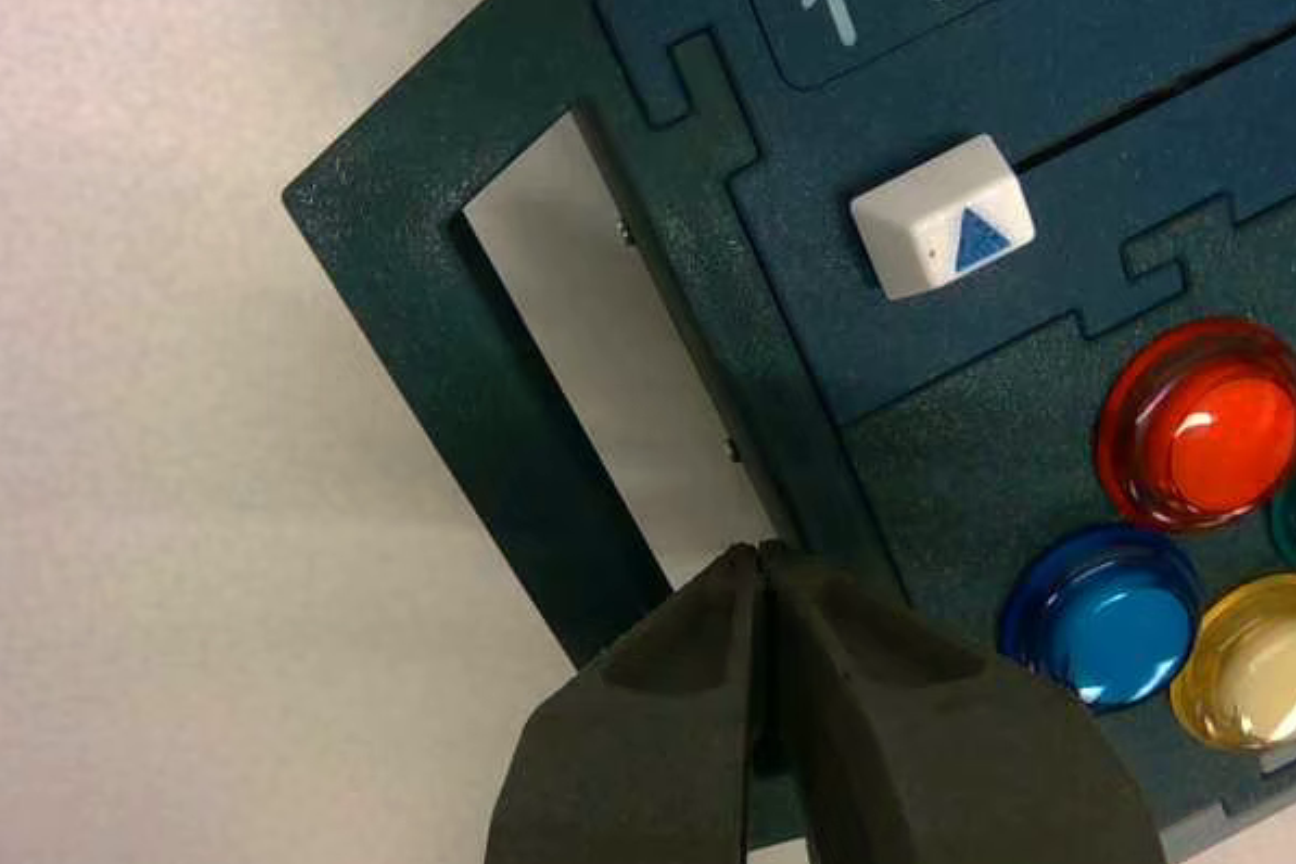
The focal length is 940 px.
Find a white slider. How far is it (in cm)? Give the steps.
Position in the image: (941, 216)
Opposite edges: (866, 258), (1019, 181)
Span in pixels = √((1019 − 866)² + (258 − 181)²) = 171 px
True span ≈ 1.9 cm
Distance from the camera = focal length × true span / span in pixels = 940 × 1.9 / 171 = 10.4 cm
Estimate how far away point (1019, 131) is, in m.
0.118
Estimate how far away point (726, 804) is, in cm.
7.1
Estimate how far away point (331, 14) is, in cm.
17.7
